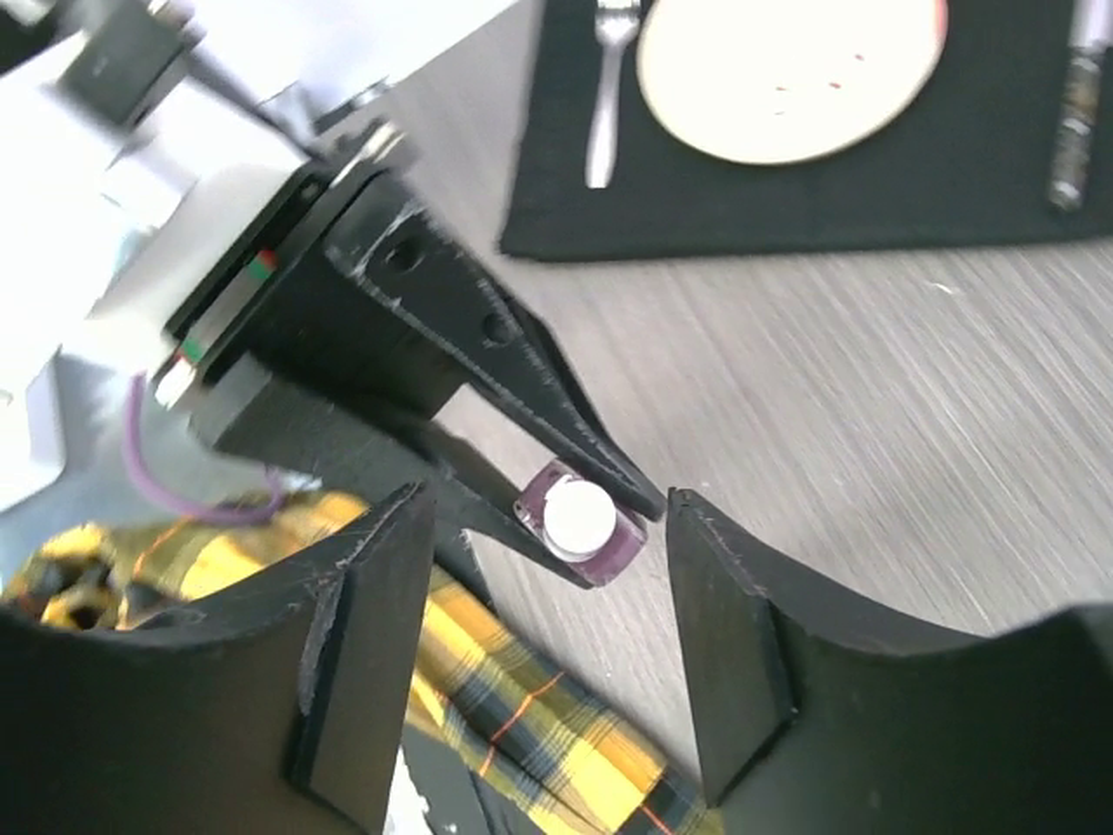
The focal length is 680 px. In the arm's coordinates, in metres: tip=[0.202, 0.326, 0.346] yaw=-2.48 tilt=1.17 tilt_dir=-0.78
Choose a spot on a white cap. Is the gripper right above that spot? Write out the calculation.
White cap: pixel (581, 514)
Going straight down, the gripper lands at: (583, 516)
Offset right in the picture ~ 0.000 m
Offset up in the picture ~ 0.000 m
Picture right, in the arm's axes = (cos(yaw), sin(yaw)) = (cos(-2.48), sin(-2.48)) = (-0.789, -0.614)
Picture up, in the arm's axes = (-sin(yaw), cos(yaw)) = (0.614, -0.789)
Move = offset right * picture right + offset up * picture up = 0.000 * (-0.789, -0.614) + 0.000 * (0.614, -0.789) = (0.000, 0.000) m
Target = tip + move = (0.202, 0.326) + (0.000, 0.000) = (0.202, 0.326) m
Length of the move = sqrt(0.000**2 + 0.000**2) = 0.000 m
Lined up (within 0.02 m)? 0.000 < 0.02, so yes
